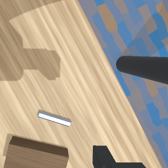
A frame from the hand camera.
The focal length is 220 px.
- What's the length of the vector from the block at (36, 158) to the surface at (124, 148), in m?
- That's roughly 0.129 m.
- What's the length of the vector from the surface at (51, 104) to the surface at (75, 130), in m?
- That's roughly 0.051 m.
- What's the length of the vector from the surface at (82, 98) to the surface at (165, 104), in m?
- That's roughly 1.100 m.
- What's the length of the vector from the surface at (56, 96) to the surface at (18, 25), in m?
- That's roughly 0.109 m.
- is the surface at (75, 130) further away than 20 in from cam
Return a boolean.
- False
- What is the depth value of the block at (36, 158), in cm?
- About 28.7 cm.
